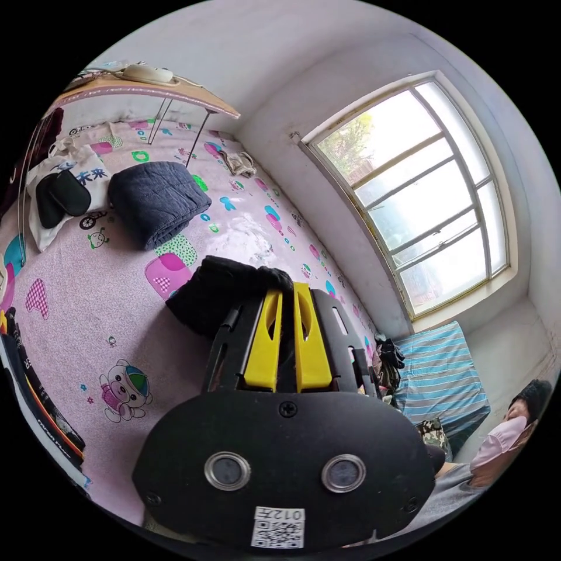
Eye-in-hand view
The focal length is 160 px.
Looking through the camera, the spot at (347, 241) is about 140.6 cm away.
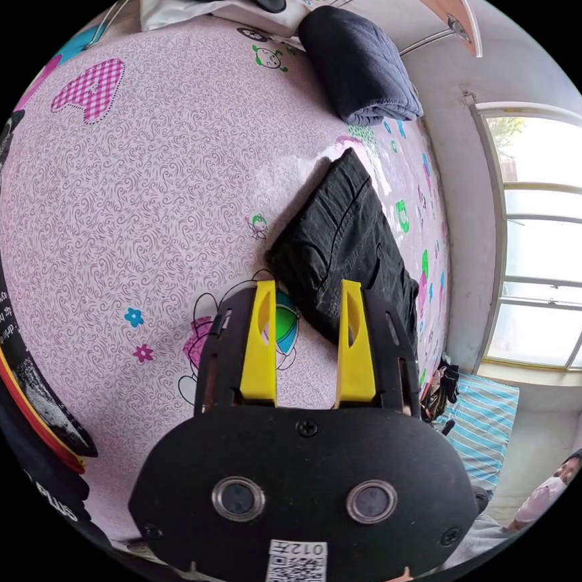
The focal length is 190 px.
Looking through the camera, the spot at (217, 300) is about 15.1 cm away.
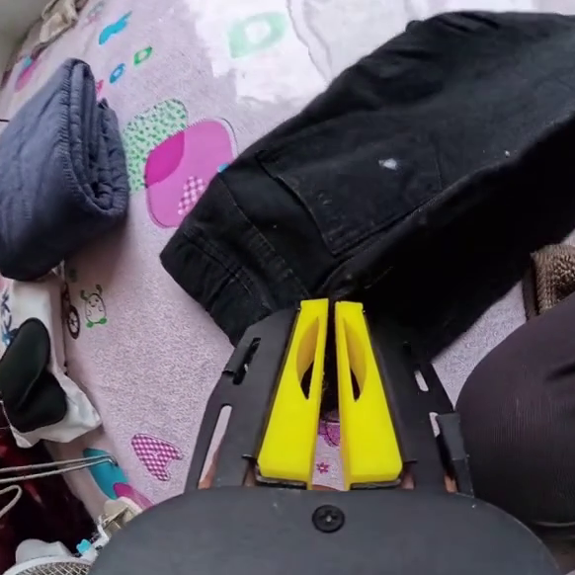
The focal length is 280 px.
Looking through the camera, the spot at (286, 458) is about 6.1 cm away.
